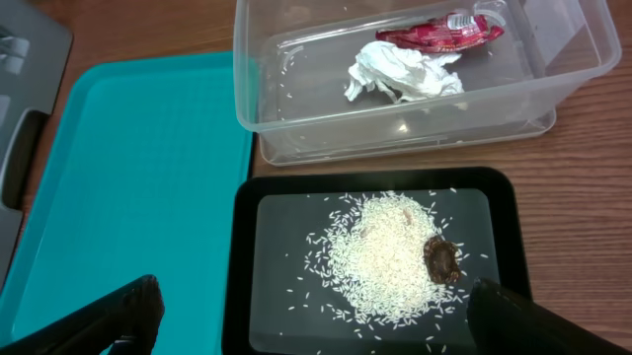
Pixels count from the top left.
Q1. Report the distance the crinkled red wrapper lies ahead of the fingertips along the gripper's heading. Give it in cm.
A1. About 32.3 centimetres.

Q2. How far away from the fingertips is the black tray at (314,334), in cm?
A2. About 25.6 centimetres.

Q3. The gripper must shift which way to line up with the crinkled red wrapper, left or right?
A3. Right.

